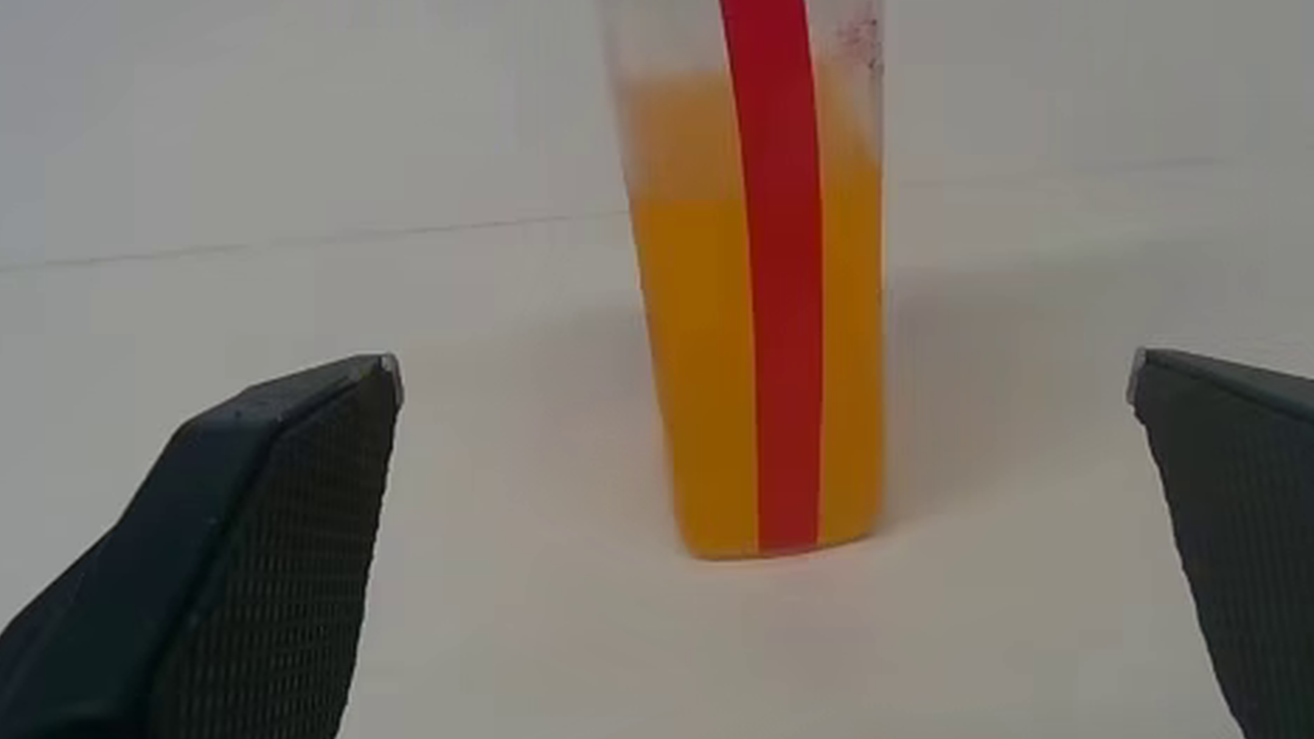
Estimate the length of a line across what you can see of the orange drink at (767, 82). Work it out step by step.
Actual span: about 4.0 cm
Edges: (614, 93), (883, 75)
Span in pixels = sqrt((883 - 614)^2 + (93 - 75)^2) = 270 px
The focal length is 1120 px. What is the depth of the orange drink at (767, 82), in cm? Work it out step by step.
Distance from the camera = focal length * actual span / span in pixels = 1120 * 4.0 / 270 = 16.6 cm
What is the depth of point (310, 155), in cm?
39.0
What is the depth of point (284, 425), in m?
0.078
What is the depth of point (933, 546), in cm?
21.7
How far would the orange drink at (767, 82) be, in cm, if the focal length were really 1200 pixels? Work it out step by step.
Distance from the camera = focal length * actual span / span in pixels = 1200 * 4.0 / 270 = 17.8 cm
